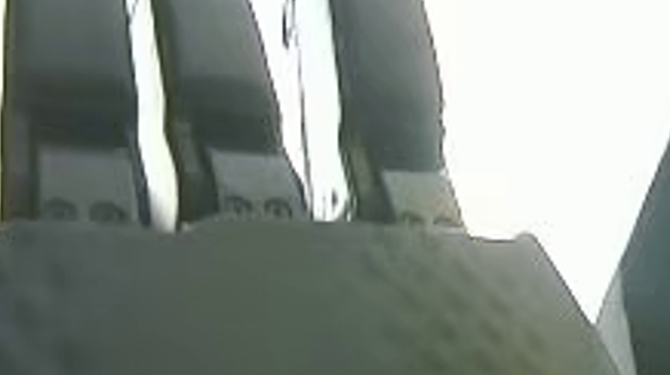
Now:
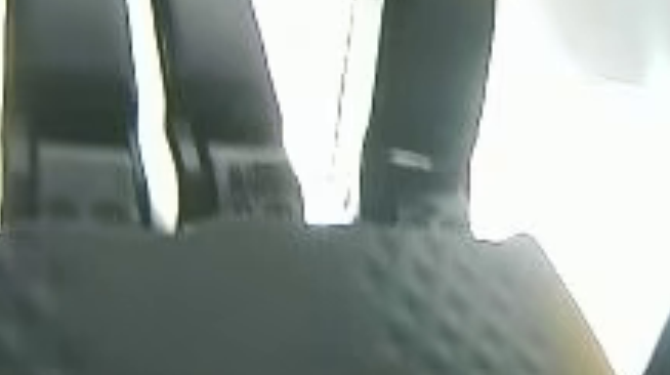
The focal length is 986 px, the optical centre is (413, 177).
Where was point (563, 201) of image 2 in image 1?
out of view
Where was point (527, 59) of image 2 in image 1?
out of view
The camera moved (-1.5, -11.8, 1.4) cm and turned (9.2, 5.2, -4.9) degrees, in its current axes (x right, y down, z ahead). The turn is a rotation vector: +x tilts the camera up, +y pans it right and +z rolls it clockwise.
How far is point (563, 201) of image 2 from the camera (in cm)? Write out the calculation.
Same point in image 1: out of view, so can't triangulate
Depth by eye ≈ 61.1 cm
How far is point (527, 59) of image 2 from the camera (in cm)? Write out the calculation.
Same point in image 1: out of view, so can't triangulate
Depth by eye ≈ 54.6 cm
